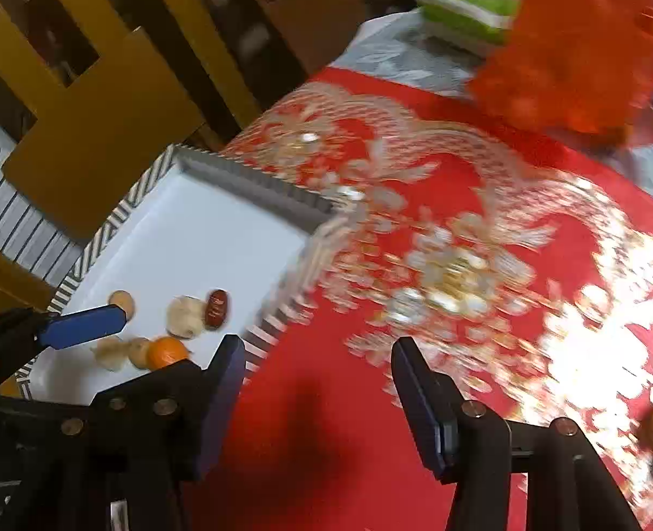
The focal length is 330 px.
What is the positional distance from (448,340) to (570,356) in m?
0.083

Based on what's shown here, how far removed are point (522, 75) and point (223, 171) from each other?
279mm

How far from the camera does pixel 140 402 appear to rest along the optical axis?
73mm

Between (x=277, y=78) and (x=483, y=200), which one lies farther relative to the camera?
(x=277, y=78)

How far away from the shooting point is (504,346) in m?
0.176

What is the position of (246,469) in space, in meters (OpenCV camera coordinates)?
(-0.050, 0.133, 0.181)

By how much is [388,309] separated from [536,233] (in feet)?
0.395

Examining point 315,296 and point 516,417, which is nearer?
point 516,417

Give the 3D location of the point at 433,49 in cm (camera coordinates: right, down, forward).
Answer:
(14.0, -27.4, 34.3)

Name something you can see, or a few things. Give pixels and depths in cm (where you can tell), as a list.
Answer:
- red plastic bag (587, 46)
- red date (217, 309): 22.4 cm
- orange mandarin (167, 353): 20.1 cm

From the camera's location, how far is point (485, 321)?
7.33 inches

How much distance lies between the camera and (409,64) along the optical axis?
33.7 cm

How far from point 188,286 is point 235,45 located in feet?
2.285

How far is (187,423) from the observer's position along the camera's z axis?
0.070m

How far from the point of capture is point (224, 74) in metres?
0.679

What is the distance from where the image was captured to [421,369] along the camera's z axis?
0.316 feet

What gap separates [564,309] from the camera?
172mm

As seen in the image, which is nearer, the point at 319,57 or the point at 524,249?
the point at 524,249
